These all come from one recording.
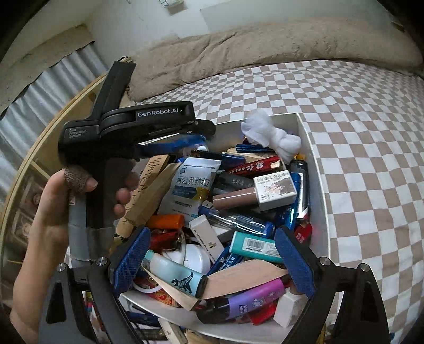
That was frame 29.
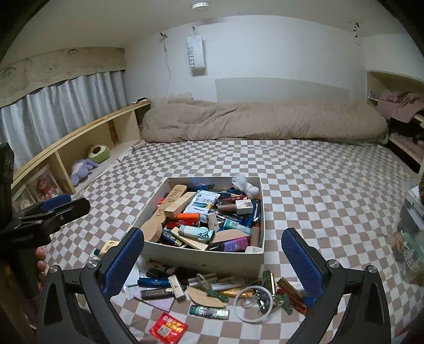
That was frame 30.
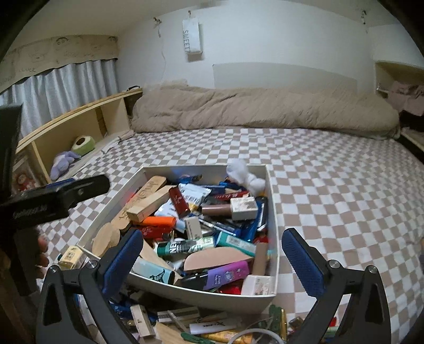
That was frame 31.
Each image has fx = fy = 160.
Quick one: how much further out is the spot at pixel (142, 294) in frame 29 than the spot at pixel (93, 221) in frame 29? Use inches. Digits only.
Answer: 1.9
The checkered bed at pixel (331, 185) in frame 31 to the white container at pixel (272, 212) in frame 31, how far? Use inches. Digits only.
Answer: 12.5
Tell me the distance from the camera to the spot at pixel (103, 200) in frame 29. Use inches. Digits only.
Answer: 4.9
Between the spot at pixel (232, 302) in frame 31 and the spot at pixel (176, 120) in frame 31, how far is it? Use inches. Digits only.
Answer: 37.6
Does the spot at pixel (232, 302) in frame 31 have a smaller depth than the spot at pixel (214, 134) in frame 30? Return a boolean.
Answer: True
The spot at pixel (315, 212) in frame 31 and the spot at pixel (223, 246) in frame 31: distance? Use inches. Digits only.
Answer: 10.4
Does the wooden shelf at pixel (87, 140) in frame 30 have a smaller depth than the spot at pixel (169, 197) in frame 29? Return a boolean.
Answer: False
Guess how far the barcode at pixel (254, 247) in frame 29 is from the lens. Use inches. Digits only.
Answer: 5.5
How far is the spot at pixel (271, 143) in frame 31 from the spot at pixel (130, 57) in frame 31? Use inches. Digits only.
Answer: 52.9
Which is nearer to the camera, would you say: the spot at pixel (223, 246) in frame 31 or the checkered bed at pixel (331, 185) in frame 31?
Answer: spot at pixel (223, 246) in frame 31
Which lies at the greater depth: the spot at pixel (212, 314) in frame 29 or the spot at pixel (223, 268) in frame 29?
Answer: spot at pixel (223, 268) in frame 29
